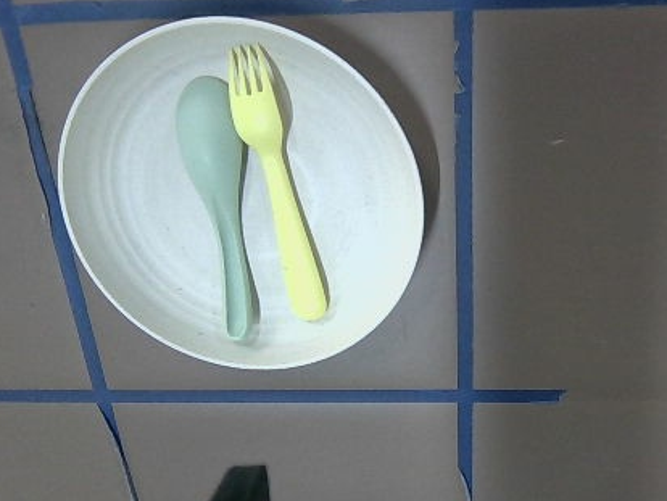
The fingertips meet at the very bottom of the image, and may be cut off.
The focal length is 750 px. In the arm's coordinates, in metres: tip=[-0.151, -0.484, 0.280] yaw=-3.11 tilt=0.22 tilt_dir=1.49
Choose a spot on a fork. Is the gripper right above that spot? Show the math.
Fork: pixel (253, 79)
Going straight down, the gripper lands at: (483, 155)
Offset right in the image ≈ -0.120 m
Offset up in the image ≈ 0.045 m
Image right, in the arm's axes = (cos(yaw), sin(yaw)) = (cos(-3.11), sin(-3.11)) = (-1.000, -0.032)
Image up, in the arm's axes = (-sin(yaw), cos(yaw)) = (0.032, -1.000)
Move = offset right × image right + offset up × image up = -0.120 × (-1.000, -0.032) + 0.045 × (0.032, -1.000) = (0.121, -0.041) m
New position = tip + move = (-0.151, -0.484) + (0.121, -0.041) = (-0.030, -0.525) m
Length of the move = √(0.121² + (-0.041)²) = 0.128 m
Lined up (within 0.02 m)? 0.128 ≥ 0.02, so no
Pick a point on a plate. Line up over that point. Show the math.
Plate: pixel (142, 237)
Going straight down, the gripper lands at: (483, 155)
Offset right in the image ≈ -0.199 m
Offset up in the image ≈ -0.046 m
Image right, in the arm's axes = (cos(yaw), sin(yaw)) = (cos(-3.11), sin(-3.11)) = (-1.000, -0.032)
Image up, in the arm's axes = (-sin(yaw), cos(yaw)) = (0.032, -1.000)
Move = offset right × image right + offset up × image up = -0.199 × (-1.000, -0.032) + (-0.046) × (0.032, -1.000) = (0.198, 0.052) m
New position = tip + move = (-0.151, -0.484) + (0.198, 0.052) = (0.047, -0.432) m
Length of the move = √(0.198² + 0.052²) = 0.205 m
Lined up already (within 0.02 m)? 0.205 ≥ 0.02, so no
